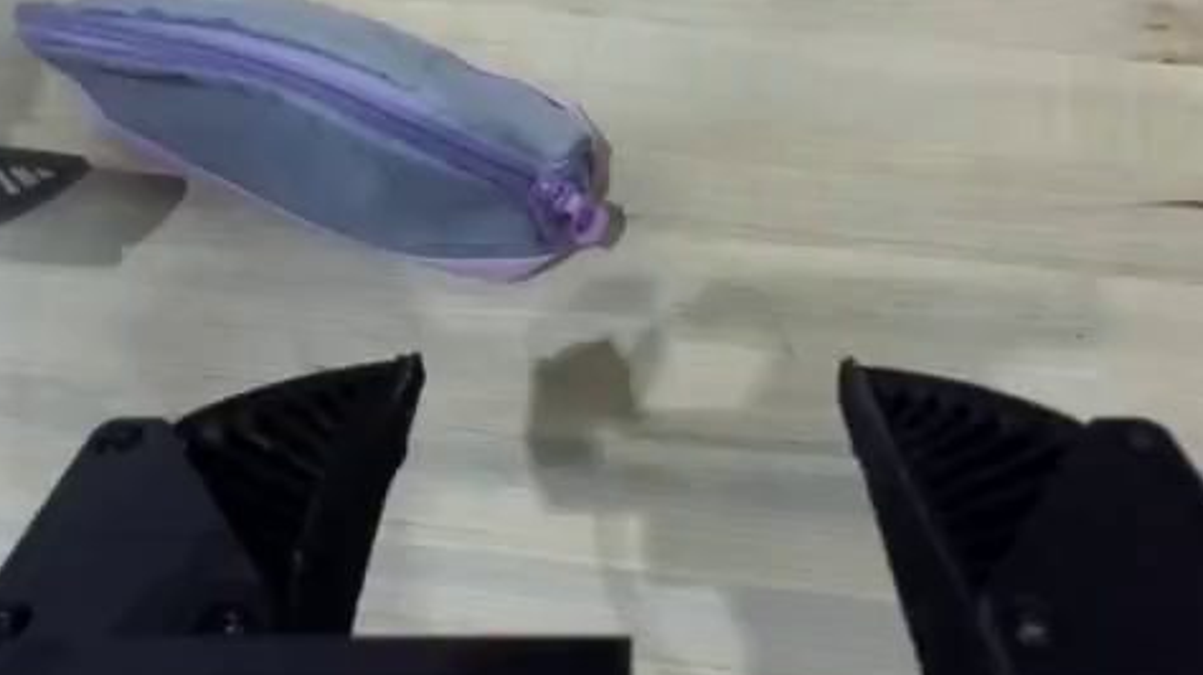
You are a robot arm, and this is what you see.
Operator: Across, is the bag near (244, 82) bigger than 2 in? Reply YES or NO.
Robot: YES
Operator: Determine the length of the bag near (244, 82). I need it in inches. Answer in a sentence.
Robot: The object referred to as the bag near (244, 82) is roughly 8.3 in long.
